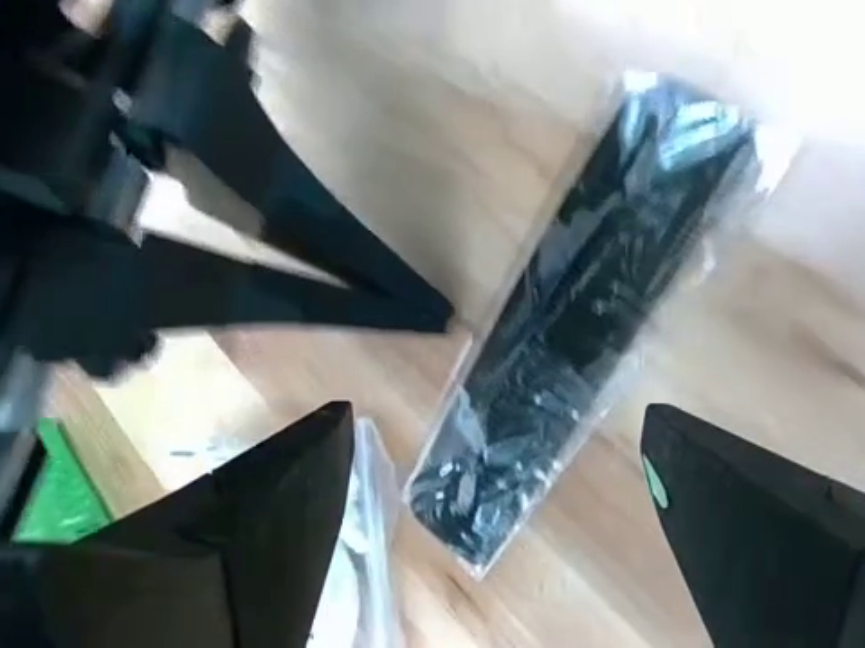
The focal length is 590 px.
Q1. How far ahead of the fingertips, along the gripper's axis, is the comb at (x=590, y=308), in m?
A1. 0.031 meters.

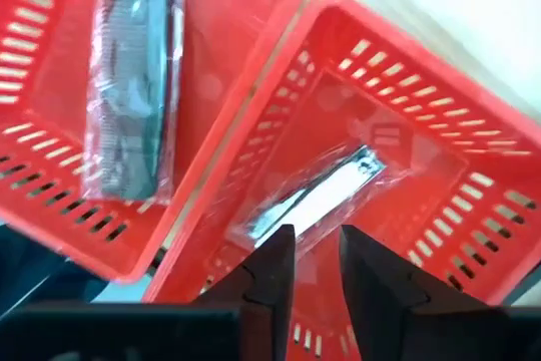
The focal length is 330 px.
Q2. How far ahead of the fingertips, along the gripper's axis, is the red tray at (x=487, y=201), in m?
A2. 0.037 meters.

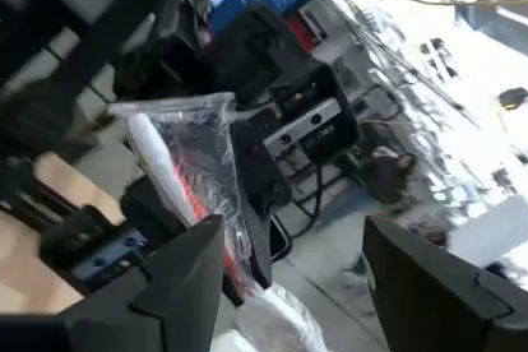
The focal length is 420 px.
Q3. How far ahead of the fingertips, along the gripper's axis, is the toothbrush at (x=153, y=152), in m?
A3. 0.039 meters.

